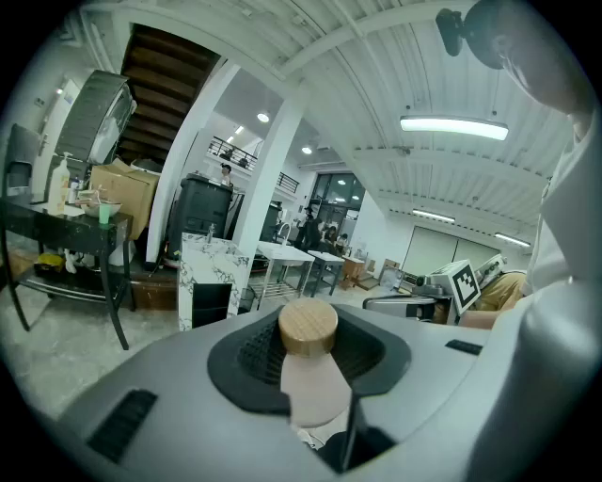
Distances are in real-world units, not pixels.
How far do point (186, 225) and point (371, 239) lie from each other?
5.772 metres

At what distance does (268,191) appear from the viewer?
1.461 metres

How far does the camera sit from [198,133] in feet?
5.479

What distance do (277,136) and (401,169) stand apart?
2.583m

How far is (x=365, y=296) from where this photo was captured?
3.316 metres

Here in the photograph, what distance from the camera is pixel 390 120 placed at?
1.435 m

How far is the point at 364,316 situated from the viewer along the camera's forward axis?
8.5 cm

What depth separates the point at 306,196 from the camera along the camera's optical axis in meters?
6.327

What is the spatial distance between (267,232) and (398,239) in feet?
16.865

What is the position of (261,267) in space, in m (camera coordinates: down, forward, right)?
(0.435, 2.064, -0.606)

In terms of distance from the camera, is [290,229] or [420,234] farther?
[420,234]

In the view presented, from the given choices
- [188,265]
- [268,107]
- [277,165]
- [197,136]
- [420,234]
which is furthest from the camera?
[420,234]

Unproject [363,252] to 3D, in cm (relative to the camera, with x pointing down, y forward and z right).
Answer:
(54.5, 530.0, 238.8)

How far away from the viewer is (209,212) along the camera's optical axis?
4.492 feet

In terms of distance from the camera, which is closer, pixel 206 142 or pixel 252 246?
pixel 252 246

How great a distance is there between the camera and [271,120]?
446.8 centimetres

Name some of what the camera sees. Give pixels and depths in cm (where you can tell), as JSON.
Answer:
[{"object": "round wooden cap", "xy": [308, 327], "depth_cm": 8.5}, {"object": "pale bottle", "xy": [309, 381]}, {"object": "marble counter", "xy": [212, 257], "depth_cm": 82.6}]

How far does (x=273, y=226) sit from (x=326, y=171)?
519.8cm
